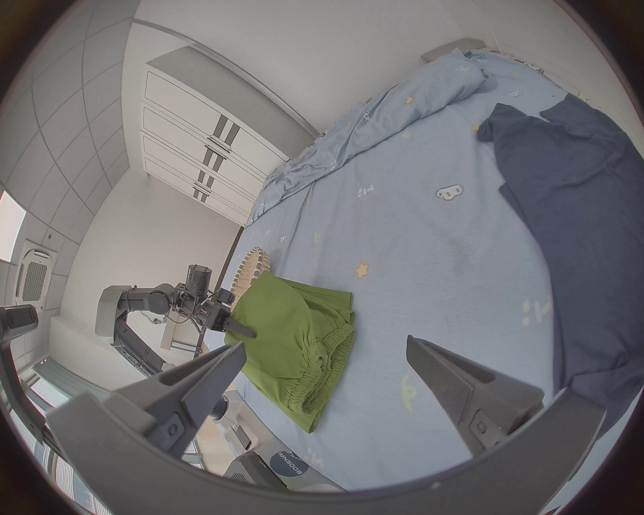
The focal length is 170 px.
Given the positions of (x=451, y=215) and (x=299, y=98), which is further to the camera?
(x=299, y=98)

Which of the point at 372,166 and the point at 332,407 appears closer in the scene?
the point at 332,407

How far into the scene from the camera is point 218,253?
104.46 inches

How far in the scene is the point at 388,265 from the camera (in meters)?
0.315

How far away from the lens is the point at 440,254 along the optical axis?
250mm

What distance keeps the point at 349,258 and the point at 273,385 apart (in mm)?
303

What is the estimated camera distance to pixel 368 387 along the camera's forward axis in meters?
0.237

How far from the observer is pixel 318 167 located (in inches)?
28.32

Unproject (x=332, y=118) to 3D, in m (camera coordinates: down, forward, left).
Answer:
(-1.289, 1.341, -0.110)

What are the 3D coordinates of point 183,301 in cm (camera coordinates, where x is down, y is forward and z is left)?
(10.1, 33.6, 32.3)

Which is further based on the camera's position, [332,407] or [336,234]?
[336,234]

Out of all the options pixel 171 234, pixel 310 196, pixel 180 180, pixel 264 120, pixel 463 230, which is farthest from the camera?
pixel 171 234

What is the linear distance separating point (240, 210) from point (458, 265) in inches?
94.49

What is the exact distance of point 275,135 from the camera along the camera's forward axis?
4.000 feet

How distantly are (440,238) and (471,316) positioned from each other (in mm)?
137

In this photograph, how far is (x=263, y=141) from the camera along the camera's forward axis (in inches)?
46.17

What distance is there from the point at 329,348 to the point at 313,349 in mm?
27

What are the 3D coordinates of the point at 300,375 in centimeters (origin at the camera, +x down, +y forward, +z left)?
(20.2, 26.6, 3.6)

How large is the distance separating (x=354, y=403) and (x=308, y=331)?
14.9 cm

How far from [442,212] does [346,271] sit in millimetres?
230

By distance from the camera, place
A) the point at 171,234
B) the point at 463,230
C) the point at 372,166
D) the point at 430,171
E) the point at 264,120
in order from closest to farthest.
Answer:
the point at 463,230 → the point at 430,171 → the point at 372,166 → the point at 264,120 → the point at 171,234

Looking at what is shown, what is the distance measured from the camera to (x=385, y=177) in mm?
425

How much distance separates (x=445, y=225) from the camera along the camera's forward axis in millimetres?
261
